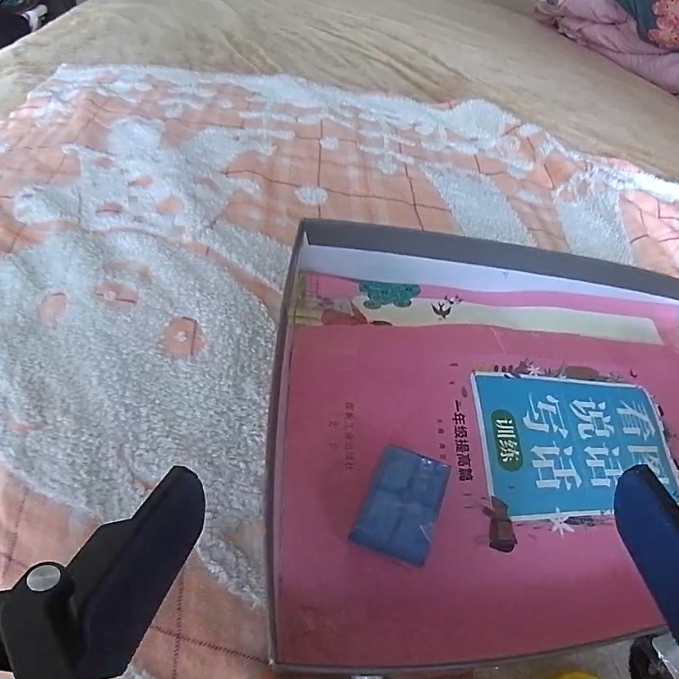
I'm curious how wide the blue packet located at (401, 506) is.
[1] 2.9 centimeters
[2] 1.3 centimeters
1
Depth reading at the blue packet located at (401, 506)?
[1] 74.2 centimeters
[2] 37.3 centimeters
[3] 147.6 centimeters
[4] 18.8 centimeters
4
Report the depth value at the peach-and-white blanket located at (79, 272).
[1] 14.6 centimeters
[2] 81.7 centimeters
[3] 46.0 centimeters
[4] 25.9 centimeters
4
